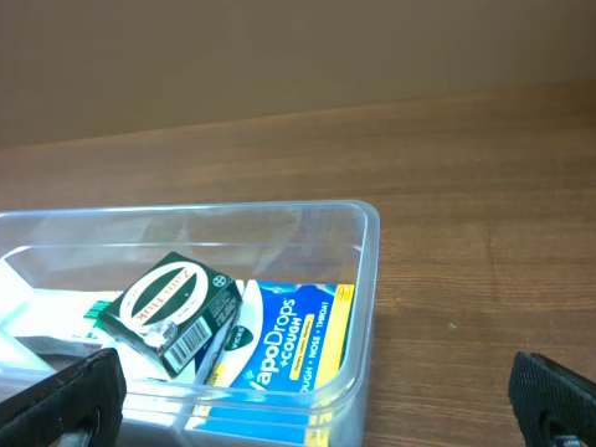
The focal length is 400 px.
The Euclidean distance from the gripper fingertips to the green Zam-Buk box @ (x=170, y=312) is eighteen centimetres.
